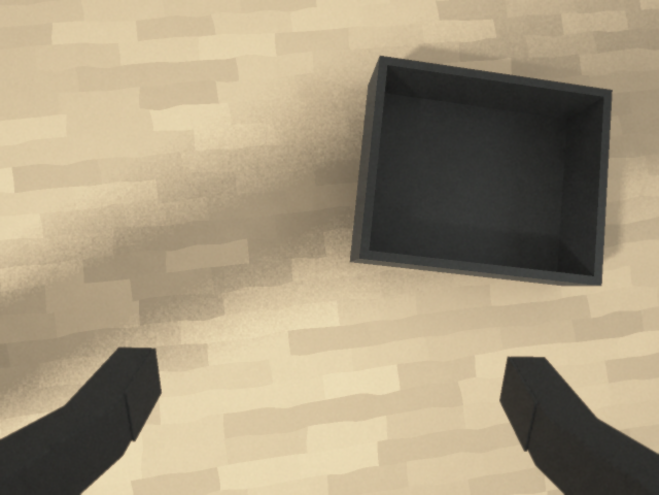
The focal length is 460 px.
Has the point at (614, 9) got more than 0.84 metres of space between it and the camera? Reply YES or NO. NO
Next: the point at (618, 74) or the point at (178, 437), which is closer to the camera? the point at (178, 437)
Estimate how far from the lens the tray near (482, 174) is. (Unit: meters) 0.317 metres
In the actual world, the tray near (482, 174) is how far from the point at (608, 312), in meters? 0.129 metres
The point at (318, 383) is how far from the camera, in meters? 0.299 metres
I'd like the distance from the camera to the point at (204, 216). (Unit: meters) 0.302 metres
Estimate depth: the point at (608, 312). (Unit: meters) 0.320 metres
